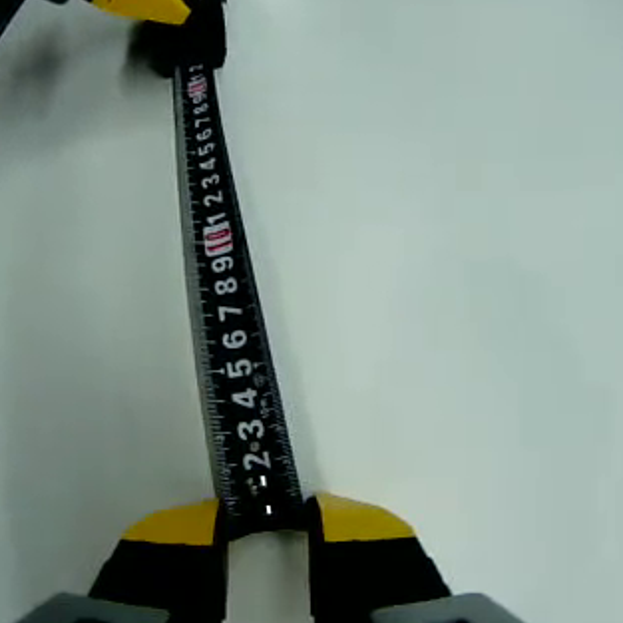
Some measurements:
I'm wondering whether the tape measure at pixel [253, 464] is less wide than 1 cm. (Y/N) N
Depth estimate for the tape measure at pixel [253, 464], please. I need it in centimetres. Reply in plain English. The distance between the lens and the tape measure at pixel [253, 464] is 12.0 cm.
